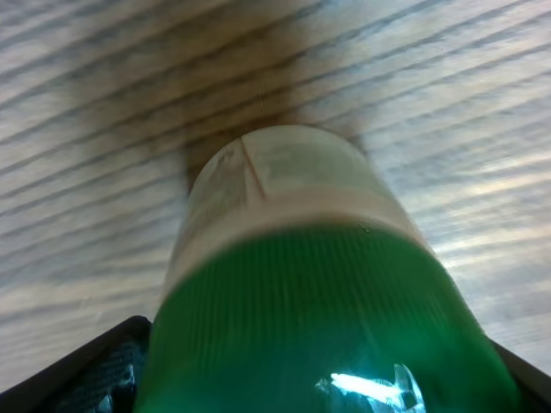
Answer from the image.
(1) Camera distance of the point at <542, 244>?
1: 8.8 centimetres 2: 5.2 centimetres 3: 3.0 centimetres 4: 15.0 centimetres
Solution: 4
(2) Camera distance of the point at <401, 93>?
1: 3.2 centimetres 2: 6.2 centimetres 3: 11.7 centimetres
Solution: 3
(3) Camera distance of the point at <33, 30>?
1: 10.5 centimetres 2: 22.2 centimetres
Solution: 1
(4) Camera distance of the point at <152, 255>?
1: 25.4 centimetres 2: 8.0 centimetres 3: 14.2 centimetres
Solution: 3
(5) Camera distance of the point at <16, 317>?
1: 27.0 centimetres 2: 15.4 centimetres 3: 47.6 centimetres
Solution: 2
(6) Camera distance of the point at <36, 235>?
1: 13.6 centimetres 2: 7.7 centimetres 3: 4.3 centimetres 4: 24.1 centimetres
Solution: 1
